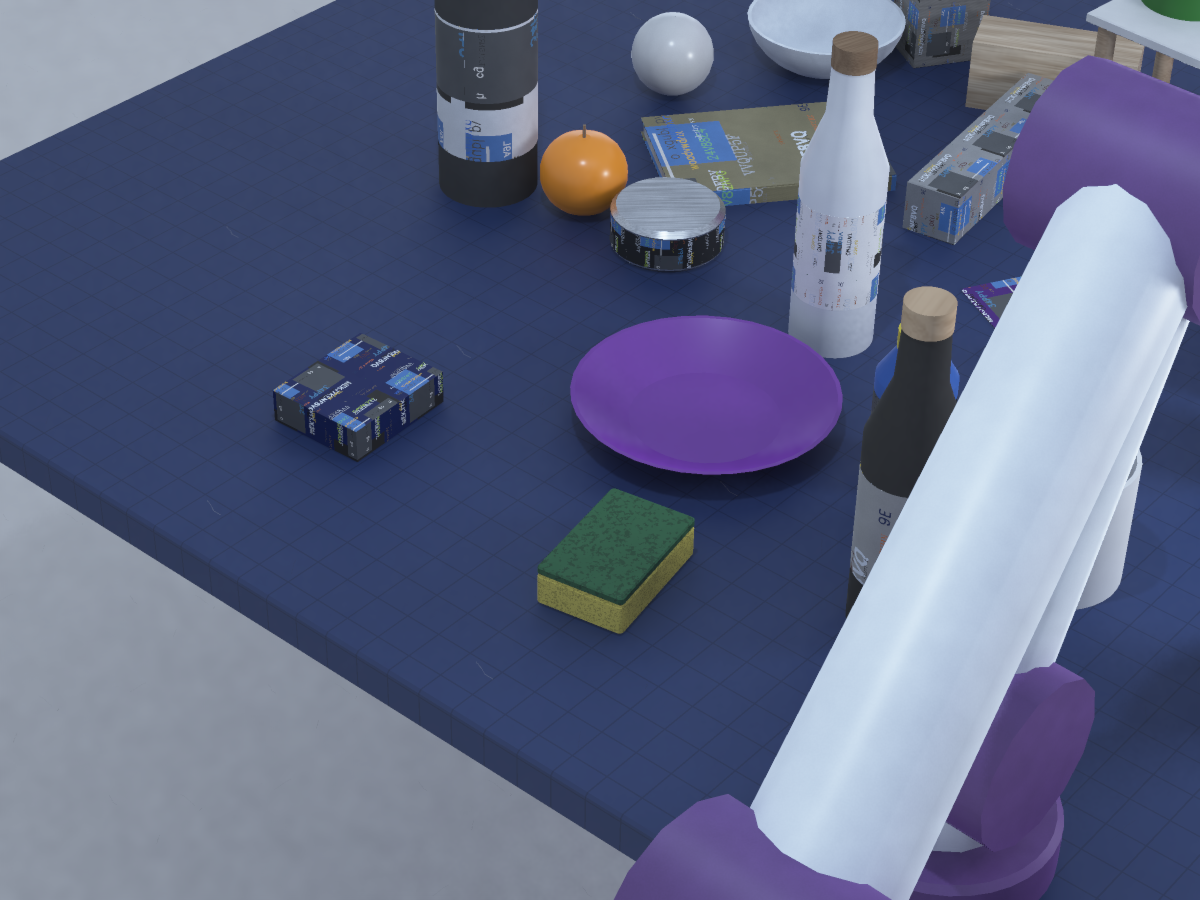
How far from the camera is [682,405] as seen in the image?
170.4 cm

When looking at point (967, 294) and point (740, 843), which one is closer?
point (740, 843)

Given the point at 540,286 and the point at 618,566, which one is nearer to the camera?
the point at 618,566

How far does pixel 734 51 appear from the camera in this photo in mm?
2118

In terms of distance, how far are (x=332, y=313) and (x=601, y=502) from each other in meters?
0.317

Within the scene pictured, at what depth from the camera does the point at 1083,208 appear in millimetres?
1194

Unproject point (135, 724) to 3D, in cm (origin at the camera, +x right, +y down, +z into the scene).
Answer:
(-48.3, 28.5, 261.7)

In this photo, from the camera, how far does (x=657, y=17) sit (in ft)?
6.651

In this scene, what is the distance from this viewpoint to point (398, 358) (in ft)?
5.591

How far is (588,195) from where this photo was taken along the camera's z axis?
6.133 feet

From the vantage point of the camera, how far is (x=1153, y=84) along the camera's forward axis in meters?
1.219

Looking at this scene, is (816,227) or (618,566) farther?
(816,227)

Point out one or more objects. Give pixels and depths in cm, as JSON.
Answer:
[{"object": "bowl", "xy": [815, 26], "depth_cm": 213.4}, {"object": "sponge", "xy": [615, 560], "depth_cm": 153.1}]

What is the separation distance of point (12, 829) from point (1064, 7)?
1282 millimetres

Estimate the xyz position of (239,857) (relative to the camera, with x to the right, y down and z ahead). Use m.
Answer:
(-0.354, 0.400, 2.469)

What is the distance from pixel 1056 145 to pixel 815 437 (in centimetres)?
46.3

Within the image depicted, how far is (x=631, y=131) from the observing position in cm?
200.7

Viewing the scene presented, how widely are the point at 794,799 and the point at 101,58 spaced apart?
2.939 metres
